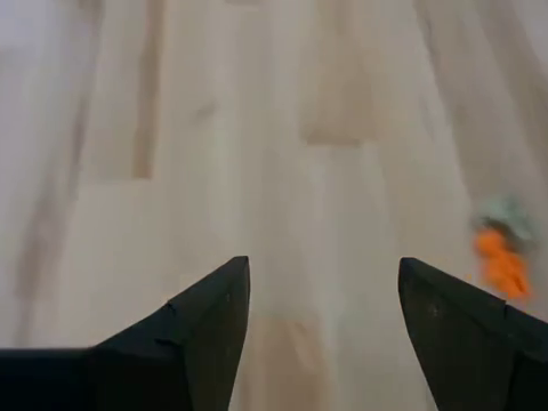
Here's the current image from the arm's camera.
Depth-wise, the orange trinket at (502, 265) or the spot at (537, 160): which comes first? Use a full sentence. Answer: Measured from the camera, the closer of the orange trinket at (502, 265) and the spot at (537, 160) is the orange trinket at (502, 265).
Q: distance between the spot at (277, 325) and the orange trinket at (502, 265)? Report lengths in meters. Use a full sentence. Answer: The vector from the spot at (277, 325) to the orange trinket at (502, 265) has a length of 0.115 meters.
what is distance between the spot at (320, 90) and the spot at (518, 265)
Report lengths in meters. Use a full sentence. Answer: A straight line from the spot at (320, 90) to the spot at (518, 265) would be 0.149 meters long.
How far apart are the spot at (264, 17) and the spot at (288, 102) in real space, point to point? Report lengths in meters. Use a full sentence. Answer: Between the spot at (264, 17) and the spot at (288, 102), the distance is 0.075 meters.
Determine whether the spot at (288, 102) is positioned farther from the camera than the spot at (277, 325). True or false? Answer: true
quick check: the spot at (518, 265) or the spot at (264, 17) closer to cam? Use a full sentence. Answer: Between the spot at (264, 17) and the spot at (518, 265), the nearer to the camera turns out to be the spot at (518, 265).
the spot at (147, 138) further than 0.45 meters from cam
True or false? Answer: false
